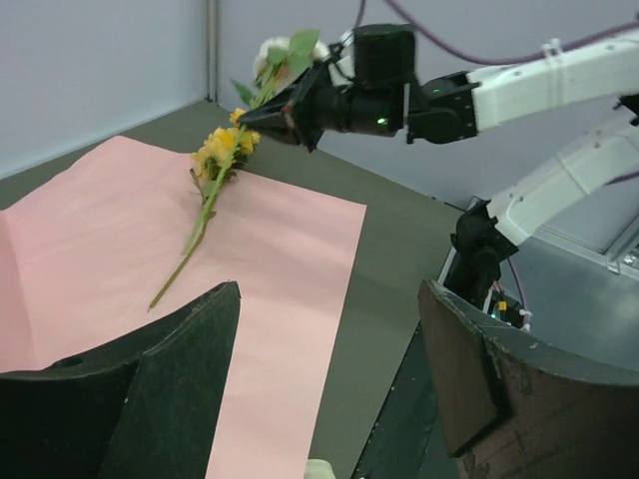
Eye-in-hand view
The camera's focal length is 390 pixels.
> the spot at pixel (x=471, y=66) vs the spot at pixel (x=109, y=287), which is further away
The spot at pixel (x=471, y=66).
> How far is the spot at pixel (x=184, y=373) from me, looking through this camera?
About 9.6 cm.
> camera to the spot at pixel (x=337, y=203) distance pls
About 76.9 cm.
> How far is the spot at pixel (x=471, y=66) away from the spot at pixel (x=180, y=47)?
About 64.9 cm.
> I'm trying to tell which is farther from the camera, the spot at pixel (x=617, y=247) or the spot at pixel (x=180, y=47).
The spot at pixel (x=180, y=47).
